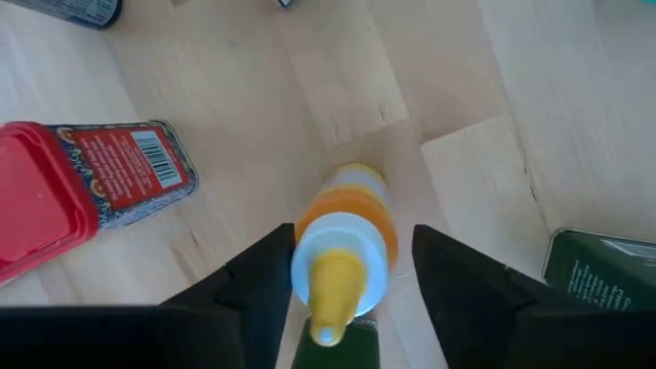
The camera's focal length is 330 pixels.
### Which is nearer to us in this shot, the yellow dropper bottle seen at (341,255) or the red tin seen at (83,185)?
the yellow dropper bottle

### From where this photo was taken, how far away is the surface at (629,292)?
approx. 5.0 inches

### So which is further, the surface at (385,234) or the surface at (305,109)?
the surface at (305,109)

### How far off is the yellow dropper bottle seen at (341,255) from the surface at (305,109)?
approx. 4.3 inches

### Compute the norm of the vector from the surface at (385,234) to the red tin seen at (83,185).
approx. 4.3 inches

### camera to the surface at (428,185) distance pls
approx. 7.0 inches

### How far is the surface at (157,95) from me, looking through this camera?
approx. 7.3 inches

